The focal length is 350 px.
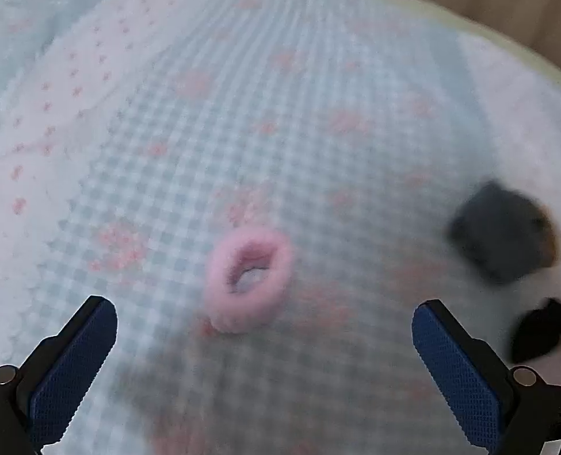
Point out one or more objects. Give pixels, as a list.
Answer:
- pink hair tie (249, 281)

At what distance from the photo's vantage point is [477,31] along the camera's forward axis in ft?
1.73

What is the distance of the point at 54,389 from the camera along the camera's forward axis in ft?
0.22

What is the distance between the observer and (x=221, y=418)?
8.49 inches

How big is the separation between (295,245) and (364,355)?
0.344ft

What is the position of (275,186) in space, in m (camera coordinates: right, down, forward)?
(-0.004, -0.036, 0.310)

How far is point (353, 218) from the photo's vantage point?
30.8 centimetres

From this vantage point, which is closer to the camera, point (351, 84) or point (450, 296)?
point (450, 296)

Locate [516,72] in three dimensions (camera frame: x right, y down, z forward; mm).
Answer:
(423, -266, 474)

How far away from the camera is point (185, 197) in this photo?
0.29m

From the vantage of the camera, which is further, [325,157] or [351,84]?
[351,84]

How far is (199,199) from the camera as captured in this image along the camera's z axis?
0.959ft

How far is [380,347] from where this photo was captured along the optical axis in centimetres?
25.8

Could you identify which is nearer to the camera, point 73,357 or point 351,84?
point 73,357

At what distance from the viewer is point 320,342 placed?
0.833 ft

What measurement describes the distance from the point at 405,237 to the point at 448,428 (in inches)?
6.95

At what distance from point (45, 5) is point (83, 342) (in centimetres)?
58.8

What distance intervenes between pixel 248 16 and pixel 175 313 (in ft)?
1.33
